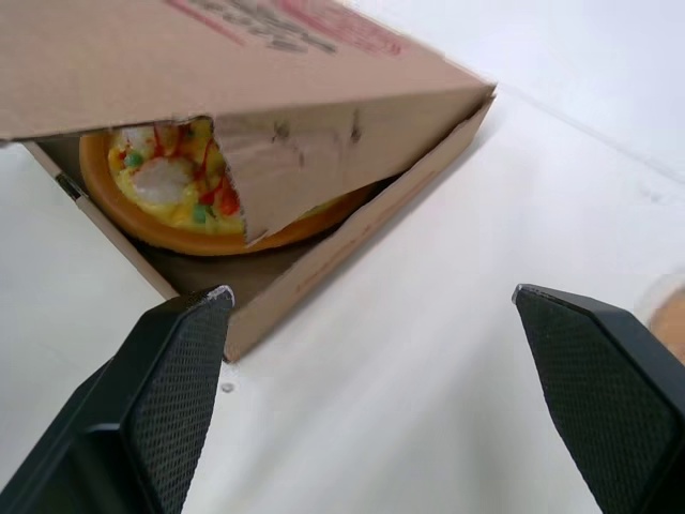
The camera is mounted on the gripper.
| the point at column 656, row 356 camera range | 6 cm |
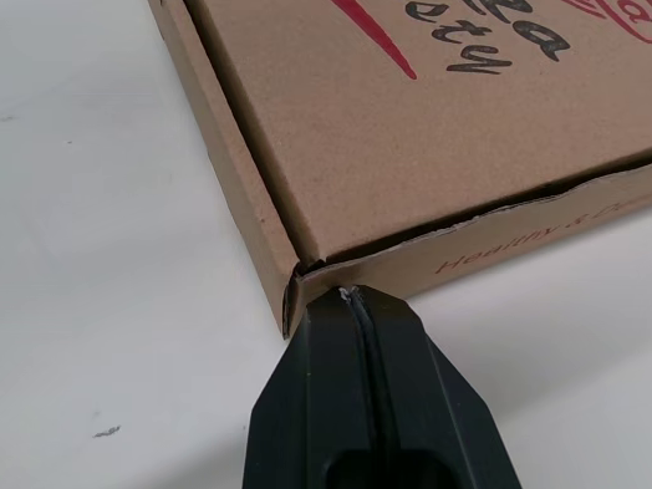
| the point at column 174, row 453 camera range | 11 cm |
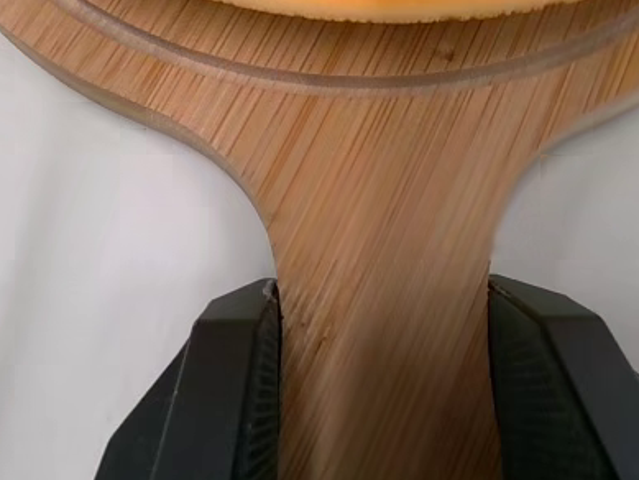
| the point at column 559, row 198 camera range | 11 cm |
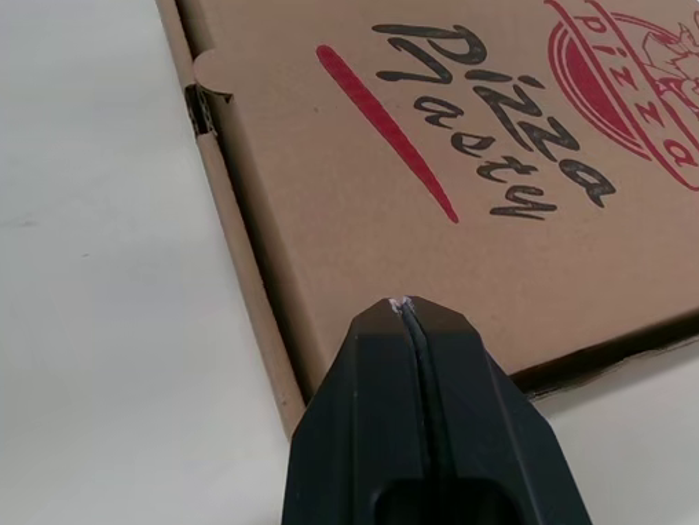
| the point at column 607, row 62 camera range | 16 cm |
